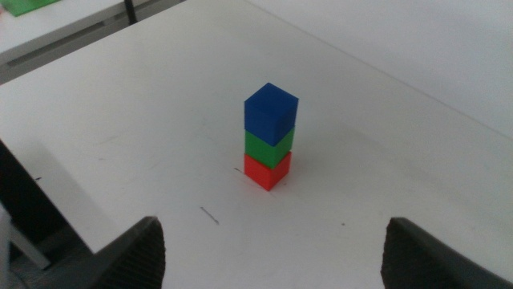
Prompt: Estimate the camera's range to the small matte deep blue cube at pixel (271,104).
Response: 450 mm

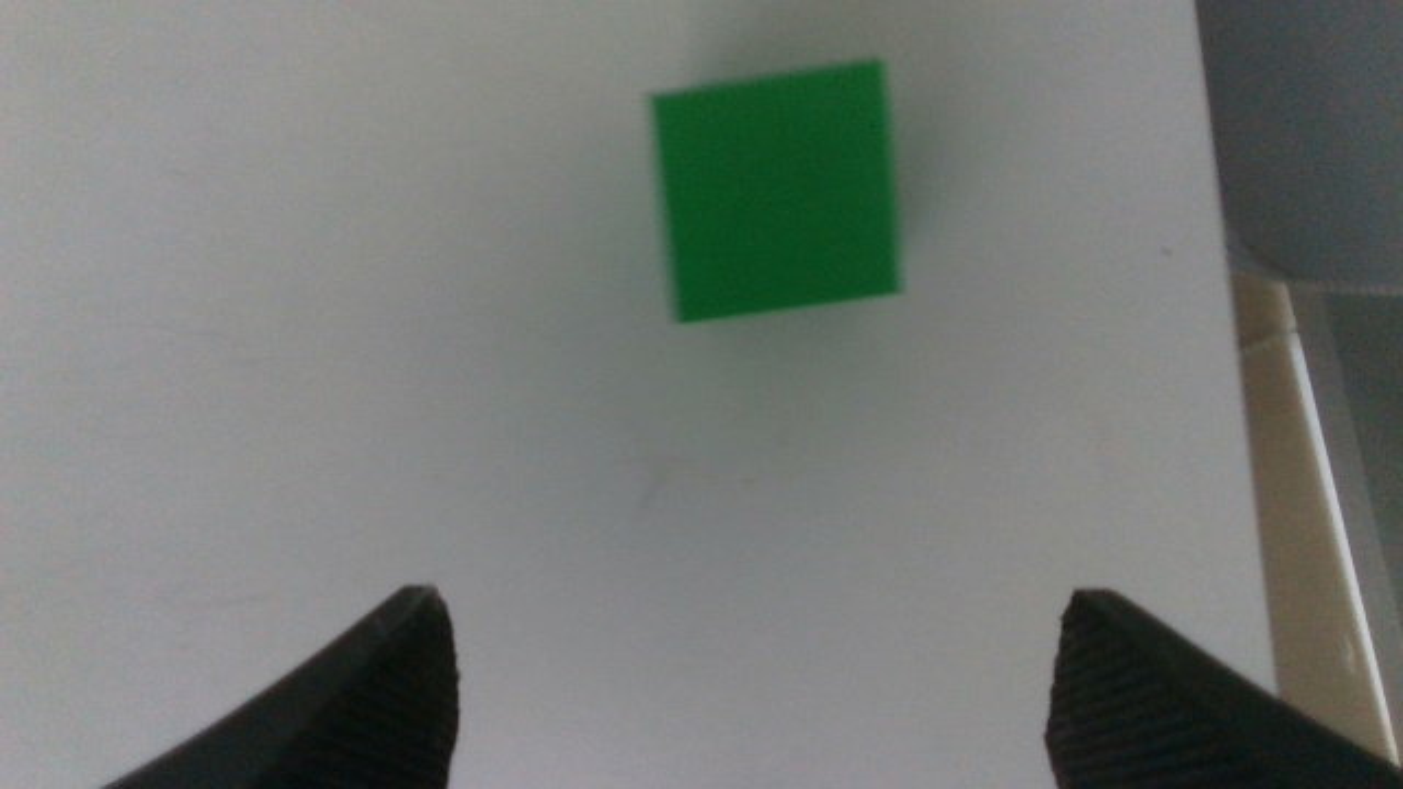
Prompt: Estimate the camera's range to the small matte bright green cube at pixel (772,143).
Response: 202 mm

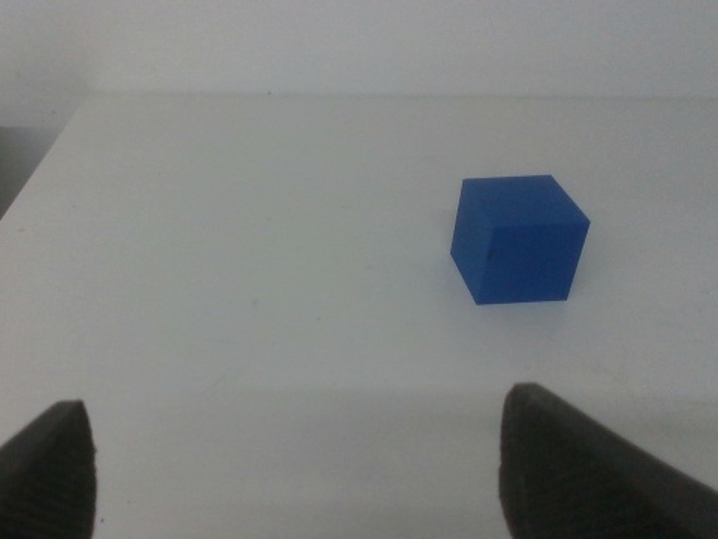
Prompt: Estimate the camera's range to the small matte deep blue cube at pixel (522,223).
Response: 337 mm

